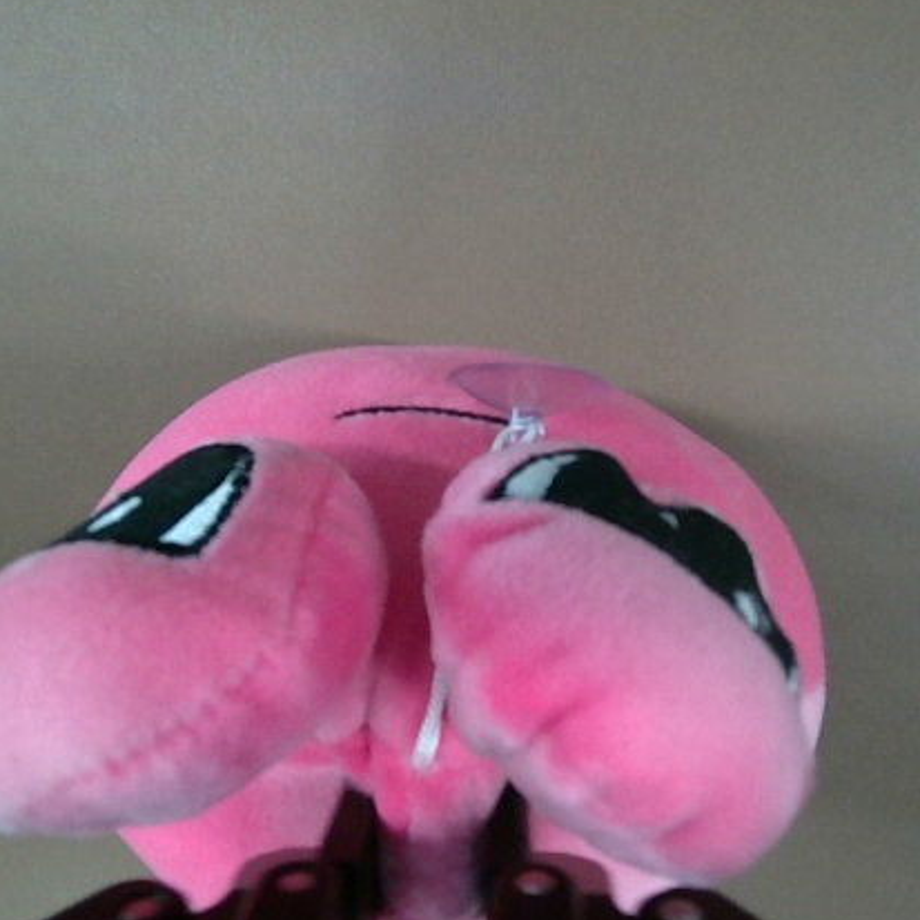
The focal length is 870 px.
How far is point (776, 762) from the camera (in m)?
0.11
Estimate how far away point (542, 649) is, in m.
0.11
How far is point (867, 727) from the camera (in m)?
0.28
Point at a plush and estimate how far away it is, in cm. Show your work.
Pixel: (324, 593)
Opposite edges: (101, 501), (763, 854)
Apparent span = √((763 - 101)² + (854 - 501)²) = 750 px
Physical span ≈ 10.4 cm
Distance from the camera = focal length × physical span / apparent span = 870 × 10.4 / 750 = 12.1 cm
